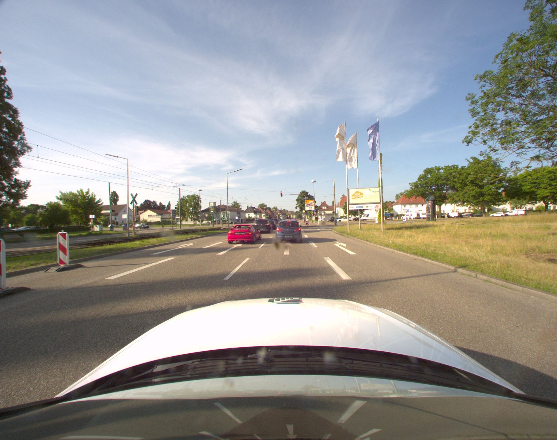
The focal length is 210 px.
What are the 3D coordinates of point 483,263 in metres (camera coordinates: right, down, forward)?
(6.08, 1.33, 6.31)

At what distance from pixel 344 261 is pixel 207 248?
7.34 m

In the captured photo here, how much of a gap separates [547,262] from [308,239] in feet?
36.7

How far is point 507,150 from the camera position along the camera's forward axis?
916 cm

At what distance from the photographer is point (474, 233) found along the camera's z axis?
15593 millimetres

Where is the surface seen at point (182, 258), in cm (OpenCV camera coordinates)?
(-392, 156, 824)

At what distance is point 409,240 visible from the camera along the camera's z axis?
1264 cm

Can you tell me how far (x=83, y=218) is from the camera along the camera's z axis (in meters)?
51.0

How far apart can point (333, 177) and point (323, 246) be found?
35.2 metres

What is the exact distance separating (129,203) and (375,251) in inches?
986

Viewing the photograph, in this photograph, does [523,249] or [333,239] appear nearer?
[523,249]

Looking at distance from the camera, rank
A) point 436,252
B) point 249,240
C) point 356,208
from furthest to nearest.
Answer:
1. point 356,208
2. point 249,240
3. point 436,252

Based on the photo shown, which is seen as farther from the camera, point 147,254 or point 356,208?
point 356,208

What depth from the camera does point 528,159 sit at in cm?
879

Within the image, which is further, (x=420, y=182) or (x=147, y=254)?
(x=420, y=182)

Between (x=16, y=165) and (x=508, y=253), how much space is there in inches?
1977

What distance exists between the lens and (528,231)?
47.0 feet

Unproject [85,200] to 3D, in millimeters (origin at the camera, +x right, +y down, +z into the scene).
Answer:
(-48260, -4455, 51127)

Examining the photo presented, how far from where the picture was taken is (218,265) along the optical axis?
22.6ft

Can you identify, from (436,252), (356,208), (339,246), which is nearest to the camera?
(436,252)

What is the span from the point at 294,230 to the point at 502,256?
9.10 meters

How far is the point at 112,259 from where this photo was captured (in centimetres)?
818

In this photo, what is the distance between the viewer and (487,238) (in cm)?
1210
